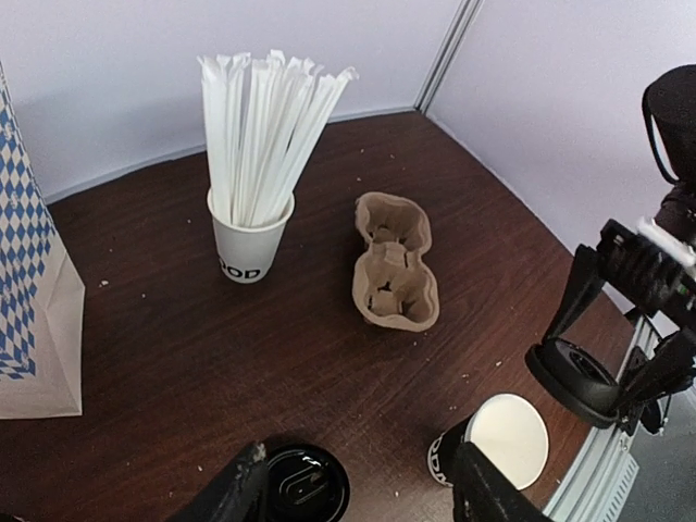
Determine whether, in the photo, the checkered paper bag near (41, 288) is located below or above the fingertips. above
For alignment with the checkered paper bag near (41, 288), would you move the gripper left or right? left
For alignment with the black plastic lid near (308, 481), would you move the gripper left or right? left
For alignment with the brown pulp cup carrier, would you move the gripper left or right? right
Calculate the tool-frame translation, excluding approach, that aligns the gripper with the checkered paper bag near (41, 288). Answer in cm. 27.9 centimetres left / 2.5 centimetres down
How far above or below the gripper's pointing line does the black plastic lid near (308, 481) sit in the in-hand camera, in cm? 21.7 centimetres down
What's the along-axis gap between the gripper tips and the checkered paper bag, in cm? approx. 14.5 centimetres
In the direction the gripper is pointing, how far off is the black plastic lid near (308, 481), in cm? approx. 13.2 centimetres
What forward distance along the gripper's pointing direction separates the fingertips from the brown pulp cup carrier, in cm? approx. 35.7 centimetres
